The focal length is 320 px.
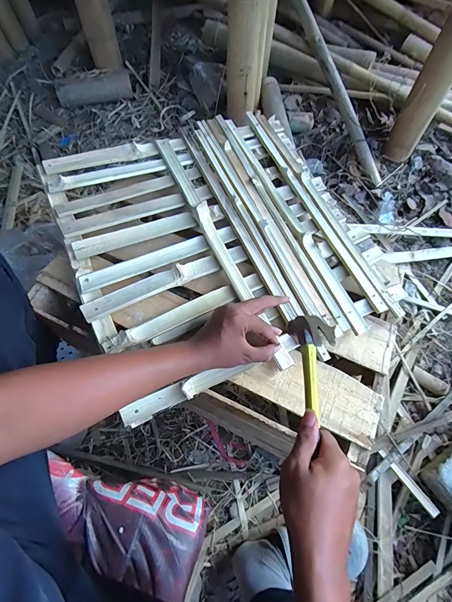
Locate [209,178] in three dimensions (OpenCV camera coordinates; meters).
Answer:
(-0.032, -0.235, 0.606)

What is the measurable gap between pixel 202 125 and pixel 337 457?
0.64 m

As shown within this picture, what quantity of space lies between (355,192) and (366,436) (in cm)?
85.8

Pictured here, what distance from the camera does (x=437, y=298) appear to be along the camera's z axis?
0.93 m

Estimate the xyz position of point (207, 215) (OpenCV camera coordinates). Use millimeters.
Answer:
(-34, -152, 564)

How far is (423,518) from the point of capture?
0.72m

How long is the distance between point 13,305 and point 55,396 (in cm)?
16.4

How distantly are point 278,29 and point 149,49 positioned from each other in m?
0.49

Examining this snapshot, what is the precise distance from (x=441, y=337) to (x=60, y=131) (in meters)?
1.38

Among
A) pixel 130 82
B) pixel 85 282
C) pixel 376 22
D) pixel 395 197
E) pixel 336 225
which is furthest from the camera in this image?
pixel 376 22

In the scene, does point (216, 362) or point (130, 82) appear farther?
point (130, 82)

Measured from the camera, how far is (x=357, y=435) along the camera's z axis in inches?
17.91

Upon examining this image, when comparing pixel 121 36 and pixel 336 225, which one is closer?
pixel 336 225

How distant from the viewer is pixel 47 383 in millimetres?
339

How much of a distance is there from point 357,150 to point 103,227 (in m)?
0.93

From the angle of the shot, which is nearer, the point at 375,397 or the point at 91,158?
the point at 375,397

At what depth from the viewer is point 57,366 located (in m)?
0.36

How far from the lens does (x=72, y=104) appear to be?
3.671 feet

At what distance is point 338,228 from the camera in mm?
587

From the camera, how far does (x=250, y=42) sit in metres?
0.86

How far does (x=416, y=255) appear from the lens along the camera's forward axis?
37.34 inches

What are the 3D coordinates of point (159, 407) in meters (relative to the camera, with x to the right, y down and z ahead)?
(-0.096, 0.154, 0.458)

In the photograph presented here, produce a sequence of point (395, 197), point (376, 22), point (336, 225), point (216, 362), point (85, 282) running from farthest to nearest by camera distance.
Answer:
1. point (376, 22)
2. point (395, 197)
3. point (336, 225)
4. point (85, 282)
5. point (216, 362)
